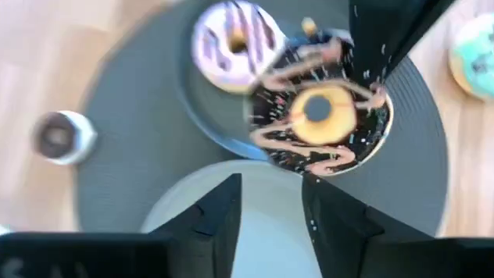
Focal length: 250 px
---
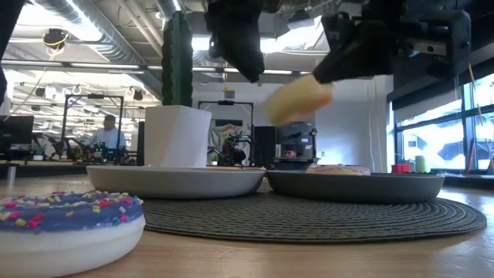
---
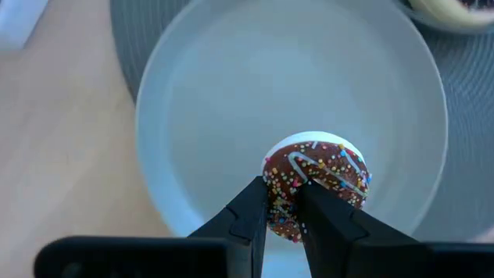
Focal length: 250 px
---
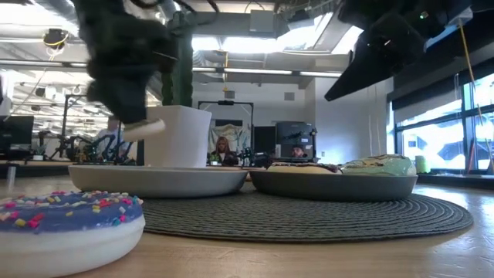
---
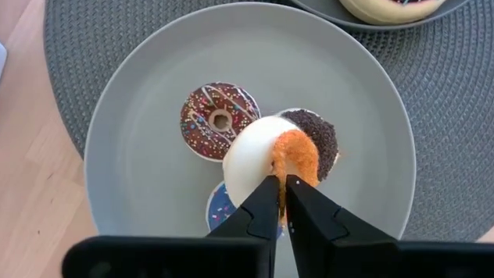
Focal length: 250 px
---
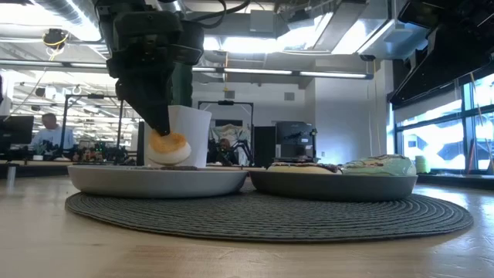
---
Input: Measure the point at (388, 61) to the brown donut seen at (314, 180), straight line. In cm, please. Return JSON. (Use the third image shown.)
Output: {"answer_cm": 13.4}
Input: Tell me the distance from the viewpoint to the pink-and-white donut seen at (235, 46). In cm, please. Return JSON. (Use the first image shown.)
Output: {"answer_cm": 23.0}
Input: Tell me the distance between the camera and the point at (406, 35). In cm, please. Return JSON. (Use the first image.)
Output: {"answer_cm": 11.7}
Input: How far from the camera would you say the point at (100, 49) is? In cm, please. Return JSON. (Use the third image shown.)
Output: {"answer_cm": 15.4}
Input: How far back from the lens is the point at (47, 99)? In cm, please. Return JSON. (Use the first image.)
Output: {"answer_cm": 25.2}
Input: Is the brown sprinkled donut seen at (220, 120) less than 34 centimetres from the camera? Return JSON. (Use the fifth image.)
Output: {"answer": true}
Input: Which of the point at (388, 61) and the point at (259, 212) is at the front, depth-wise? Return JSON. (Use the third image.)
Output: {"answer": "point at (259, 212)"}
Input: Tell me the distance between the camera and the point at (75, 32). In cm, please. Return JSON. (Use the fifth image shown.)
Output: {"answer_cm": 16.3}
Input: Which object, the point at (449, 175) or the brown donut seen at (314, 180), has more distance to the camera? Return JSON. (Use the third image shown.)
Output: {"answer": "point at (449, 175)"}
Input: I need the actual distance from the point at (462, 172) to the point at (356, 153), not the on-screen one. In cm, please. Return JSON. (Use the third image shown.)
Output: {"answer_cm": 15.5}
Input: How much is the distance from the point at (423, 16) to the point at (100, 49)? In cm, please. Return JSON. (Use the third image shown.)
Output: {"answer_cm": 21.4}
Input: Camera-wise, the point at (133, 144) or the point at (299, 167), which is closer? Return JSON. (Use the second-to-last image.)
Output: {"answer": "point at (299, 167)"}
